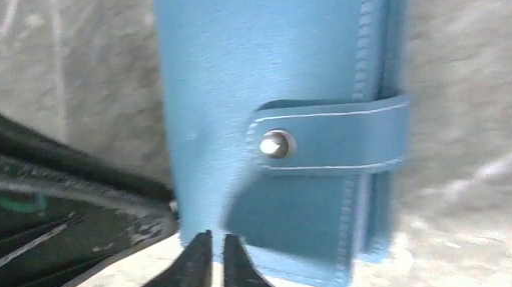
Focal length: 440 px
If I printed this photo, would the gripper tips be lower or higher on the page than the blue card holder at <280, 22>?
Lower

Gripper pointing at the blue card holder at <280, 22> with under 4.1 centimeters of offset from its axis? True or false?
False

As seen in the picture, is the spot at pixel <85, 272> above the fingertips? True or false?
False

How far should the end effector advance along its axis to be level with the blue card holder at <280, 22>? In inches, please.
Around 1.3 inches

